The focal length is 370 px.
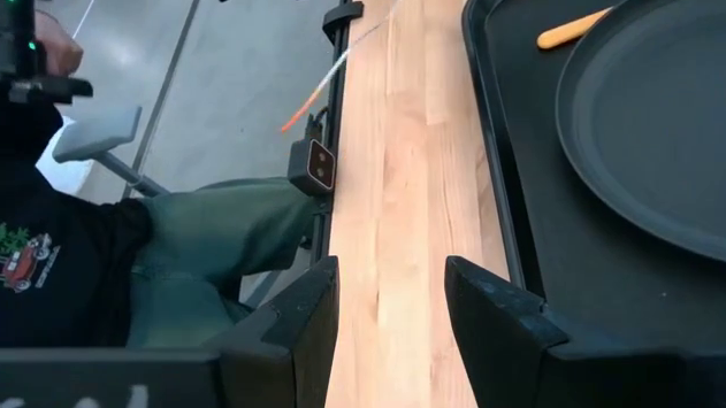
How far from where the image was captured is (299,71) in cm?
183.1

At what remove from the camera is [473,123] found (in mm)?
363

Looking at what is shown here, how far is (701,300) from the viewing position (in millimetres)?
238

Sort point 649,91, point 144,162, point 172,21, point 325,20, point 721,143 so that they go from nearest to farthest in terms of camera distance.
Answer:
point 721,143, point 649,91, point 325,20, point 144,162, point 172,21

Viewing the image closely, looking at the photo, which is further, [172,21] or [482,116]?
[172,21]

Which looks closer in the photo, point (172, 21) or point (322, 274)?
point (322, 274)

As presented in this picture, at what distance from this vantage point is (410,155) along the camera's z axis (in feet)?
1.244

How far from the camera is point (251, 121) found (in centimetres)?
183.2

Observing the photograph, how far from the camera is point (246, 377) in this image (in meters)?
0.041

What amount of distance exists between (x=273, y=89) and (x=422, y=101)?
1622 millimetres

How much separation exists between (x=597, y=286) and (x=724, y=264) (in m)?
0.074

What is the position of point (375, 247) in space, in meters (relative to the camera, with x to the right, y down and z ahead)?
(0.012, 0.042, 0.354)

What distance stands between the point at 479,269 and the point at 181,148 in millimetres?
2181

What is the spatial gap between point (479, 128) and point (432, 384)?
232mm

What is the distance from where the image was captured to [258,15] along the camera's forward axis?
7.286 ft

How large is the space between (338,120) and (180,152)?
182.4 centimetres

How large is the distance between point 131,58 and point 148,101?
2.150 ft

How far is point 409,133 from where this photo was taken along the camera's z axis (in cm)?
39.1

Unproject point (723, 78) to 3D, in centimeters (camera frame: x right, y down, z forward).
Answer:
(27.2, -9.5, 28.0)

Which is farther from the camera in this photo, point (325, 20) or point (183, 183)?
point (183, 183)

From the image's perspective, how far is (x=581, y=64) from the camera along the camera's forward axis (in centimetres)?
31.5

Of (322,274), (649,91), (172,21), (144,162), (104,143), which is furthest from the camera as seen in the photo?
(172,21)

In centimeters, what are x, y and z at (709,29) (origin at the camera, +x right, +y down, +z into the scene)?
(27.7, -14.0, 29.8)
